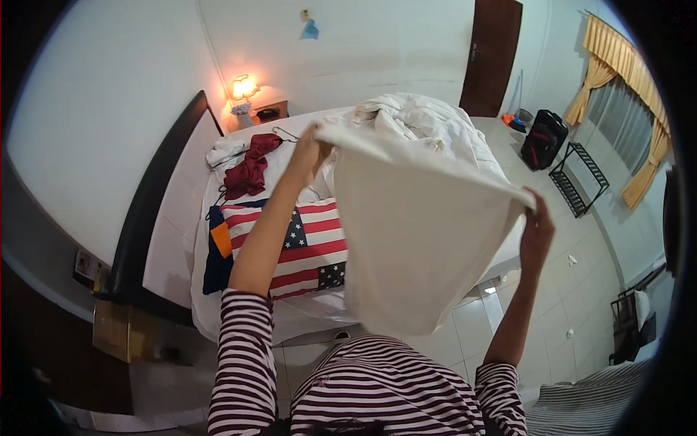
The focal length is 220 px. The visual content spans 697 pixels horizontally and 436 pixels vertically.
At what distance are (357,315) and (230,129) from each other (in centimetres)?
202.5

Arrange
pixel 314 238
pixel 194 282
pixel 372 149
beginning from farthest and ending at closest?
1. pixel 194 282
2. pixel 314 238
3. pixel 372 149

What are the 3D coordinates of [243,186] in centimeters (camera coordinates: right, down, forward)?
(-56.0, -19.5, 120.3)

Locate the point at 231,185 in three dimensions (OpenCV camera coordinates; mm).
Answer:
(-654, -205, 1221)

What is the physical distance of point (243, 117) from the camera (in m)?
1.814

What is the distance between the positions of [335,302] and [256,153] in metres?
1.036

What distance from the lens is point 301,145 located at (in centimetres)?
40.0

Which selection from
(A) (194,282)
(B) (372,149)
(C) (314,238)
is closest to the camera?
(B) (372,149)

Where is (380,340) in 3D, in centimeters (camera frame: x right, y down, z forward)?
(8.0, 23.8, 39.1)

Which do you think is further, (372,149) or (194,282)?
(194,282)

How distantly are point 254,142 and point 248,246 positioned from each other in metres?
1.233

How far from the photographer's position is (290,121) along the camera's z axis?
1641 mm

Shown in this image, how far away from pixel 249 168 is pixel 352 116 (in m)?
0.807

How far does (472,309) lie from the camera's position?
1219 millimetres

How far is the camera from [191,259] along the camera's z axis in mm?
1009

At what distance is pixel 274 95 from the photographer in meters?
2.080

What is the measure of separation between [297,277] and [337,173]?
39.3 cm

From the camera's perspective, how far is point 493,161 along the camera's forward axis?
1.051 m

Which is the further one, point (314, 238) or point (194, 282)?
point (194, 282)

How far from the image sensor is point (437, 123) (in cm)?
113.1

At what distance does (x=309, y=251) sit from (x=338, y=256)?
0.109 meters

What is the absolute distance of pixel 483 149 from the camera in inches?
43.28
